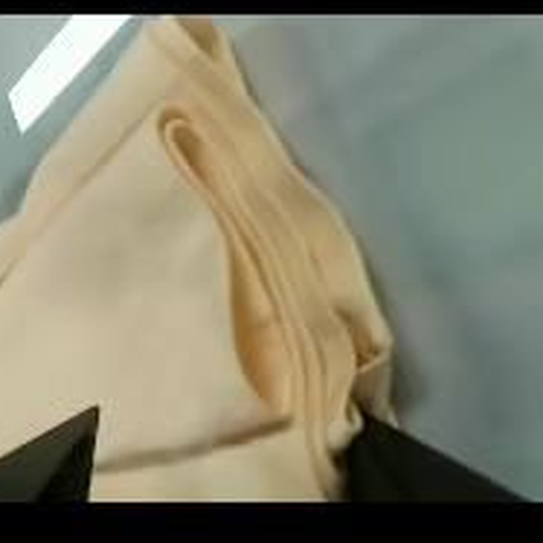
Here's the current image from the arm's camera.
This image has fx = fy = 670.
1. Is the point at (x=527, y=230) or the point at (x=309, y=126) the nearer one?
the point at (x=527, y=230)
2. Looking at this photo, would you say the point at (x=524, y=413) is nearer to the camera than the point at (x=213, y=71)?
yes
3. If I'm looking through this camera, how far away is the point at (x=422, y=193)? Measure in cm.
approx. 16 cm
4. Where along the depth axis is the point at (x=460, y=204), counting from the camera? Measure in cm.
approx. 15 cm
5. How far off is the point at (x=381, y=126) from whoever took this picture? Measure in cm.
approx. 16 cm
